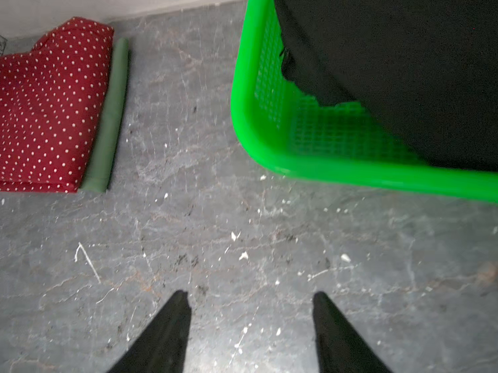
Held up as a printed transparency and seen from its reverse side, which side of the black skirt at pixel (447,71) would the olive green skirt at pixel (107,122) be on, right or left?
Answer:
right
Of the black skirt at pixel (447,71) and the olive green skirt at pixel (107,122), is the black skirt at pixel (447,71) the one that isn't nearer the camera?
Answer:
no
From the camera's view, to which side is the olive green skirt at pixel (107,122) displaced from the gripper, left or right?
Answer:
left
